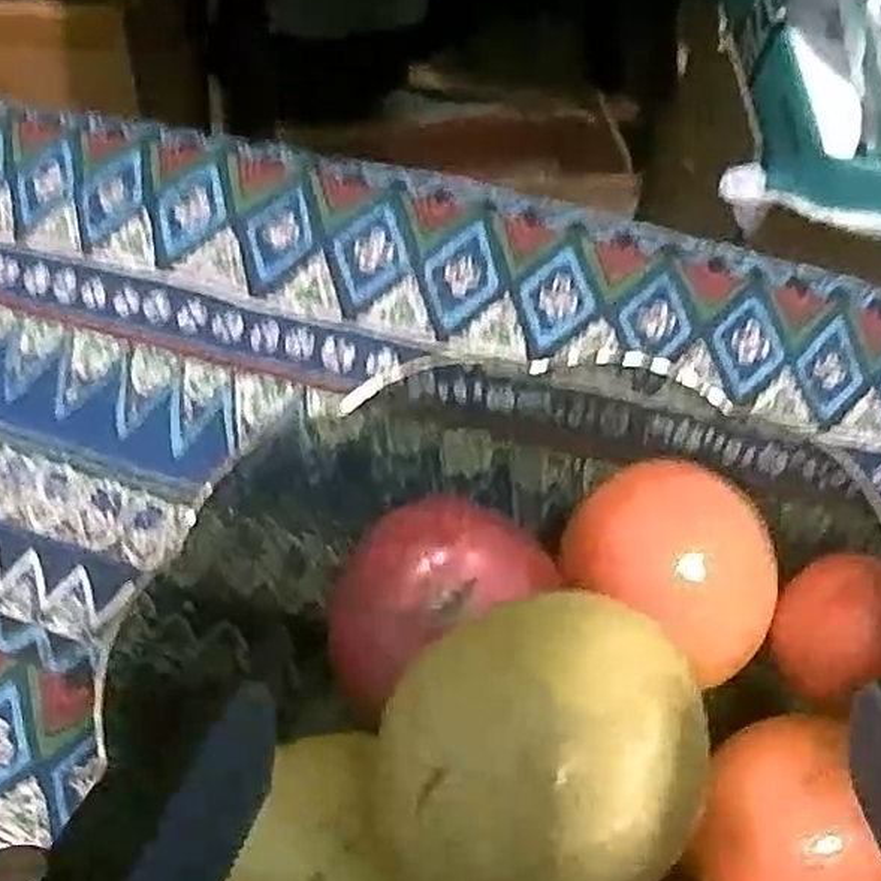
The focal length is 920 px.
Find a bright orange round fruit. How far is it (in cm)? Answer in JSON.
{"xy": [666, 539], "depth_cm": 24.3}
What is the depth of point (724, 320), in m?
0.342
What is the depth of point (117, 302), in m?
0.312
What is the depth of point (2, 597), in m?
0.259
